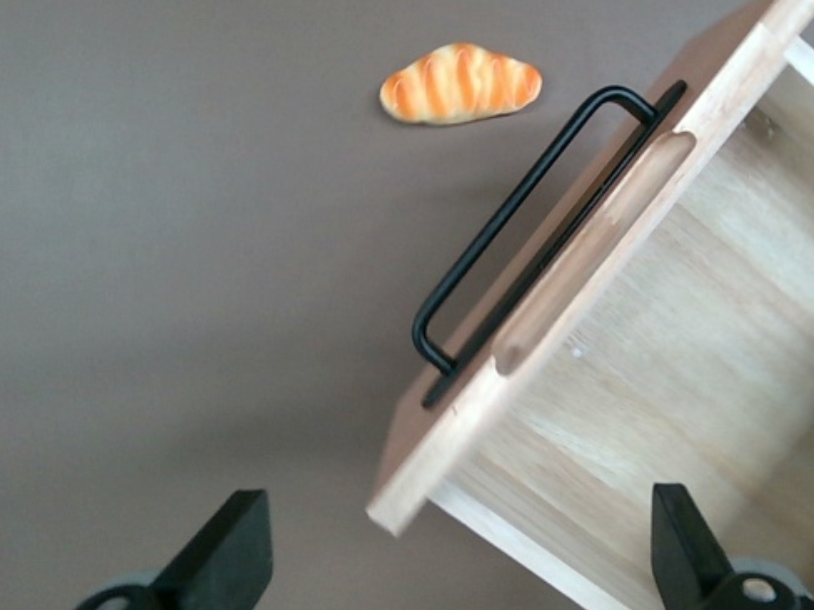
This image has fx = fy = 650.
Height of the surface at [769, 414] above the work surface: 19.0 centimeters
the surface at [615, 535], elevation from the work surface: 20.2 centimeters
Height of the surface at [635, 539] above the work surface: 19.9 centimeters
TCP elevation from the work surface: 41.5 centimeters
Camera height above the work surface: 57.2 centimeters
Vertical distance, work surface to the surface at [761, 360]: 18.9 centimeters
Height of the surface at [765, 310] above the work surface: 18.8 centimeters
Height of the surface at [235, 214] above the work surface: 0.0 centimeters
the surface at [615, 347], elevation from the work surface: 18.6 centimeters
